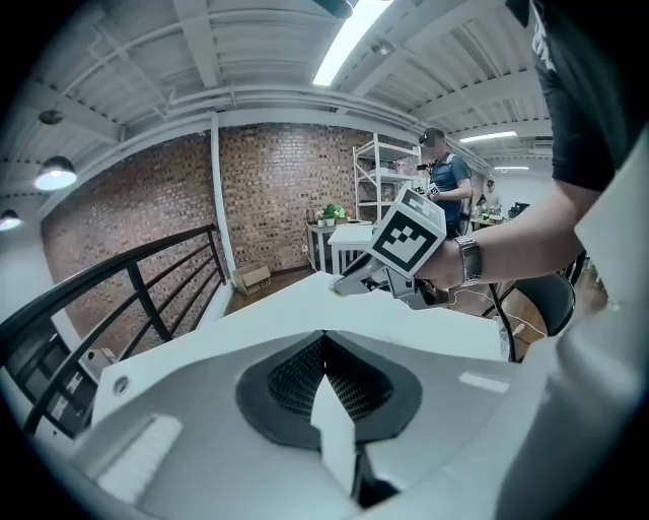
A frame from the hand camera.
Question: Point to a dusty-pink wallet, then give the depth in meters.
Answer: dusty-pink wallet not visible

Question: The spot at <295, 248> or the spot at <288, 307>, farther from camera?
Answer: spot at <295, 248>

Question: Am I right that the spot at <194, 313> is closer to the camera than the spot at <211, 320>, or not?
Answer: no

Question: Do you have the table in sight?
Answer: yes

